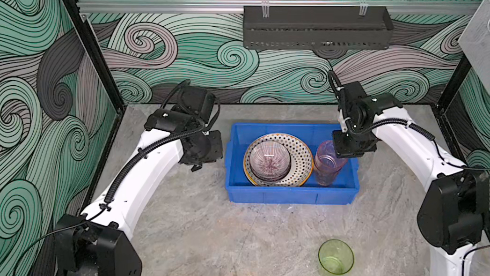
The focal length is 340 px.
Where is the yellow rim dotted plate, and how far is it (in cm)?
(301, 155), 103.7 cm
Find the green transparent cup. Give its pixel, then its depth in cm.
(336, 257), 87.1 cm
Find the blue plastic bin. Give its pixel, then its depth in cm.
(244, 189), 96.8 cm
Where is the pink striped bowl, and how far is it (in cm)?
(270, 160), 98.7 cm
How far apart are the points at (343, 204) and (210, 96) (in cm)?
52.6
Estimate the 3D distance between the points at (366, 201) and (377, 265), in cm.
18.3
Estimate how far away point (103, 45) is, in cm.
108.4
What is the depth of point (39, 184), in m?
0.85
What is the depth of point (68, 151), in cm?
97.1
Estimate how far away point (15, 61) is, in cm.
76.1
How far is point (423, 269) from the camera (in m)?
0.86
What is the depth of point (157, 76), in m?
1.18
